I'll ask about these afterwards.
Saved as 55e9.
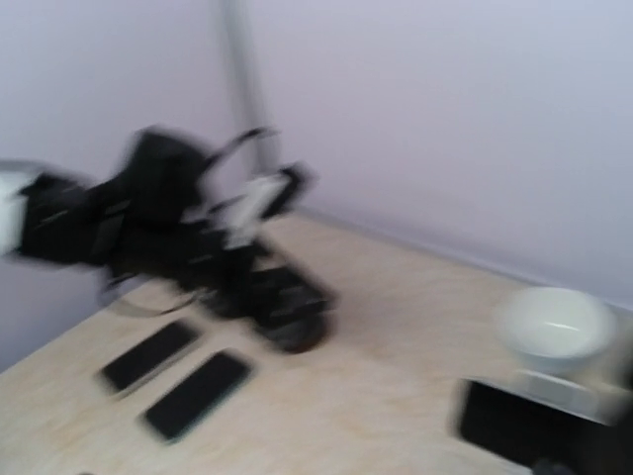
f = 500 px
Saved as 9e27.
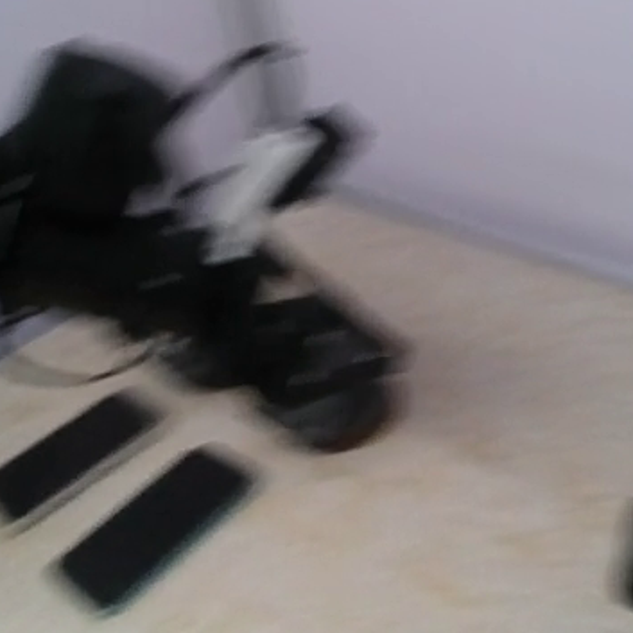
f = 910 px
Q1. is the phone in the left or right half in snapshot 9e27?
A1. left

